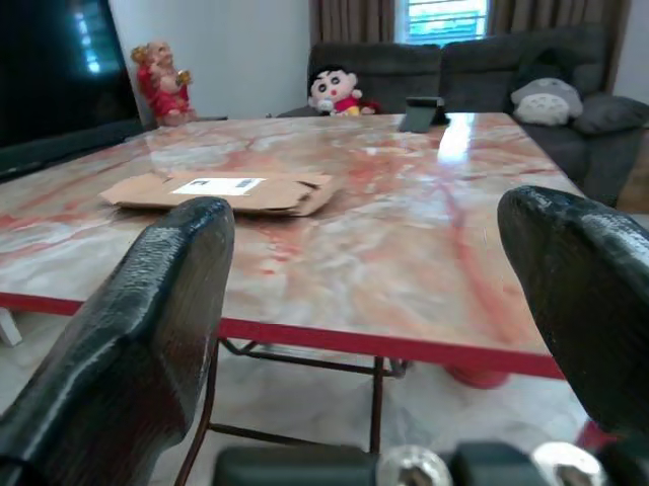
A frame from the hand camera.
**Question:** How far is the surface at x=269, y=143 from me, looking through this camera? Report lengths in cm. Round it. Tell me briefly.
**Answer:** Maybe 83 centimetres.

**Question:** how much further is the surface at x=273, y=137 than the surface at x=157, y=174 from the cam
Report lengths in cm. Round it. Tell me briefly.
**Answer:** I'd say 22 centimetres.

**Question:** Could you estimate how far the surface at x=59, y=347 is from the camera? Report lengths in cm. Round it. Tell me briefly.
**Answer:** That's 6 centimetres.

**Question:** quick check: the surface at x=292, y=243 or the surface at x=130, y=157 closer to cam? Tell me briefly.
**Answer:** The closer one is the surface at x=292, y=243.

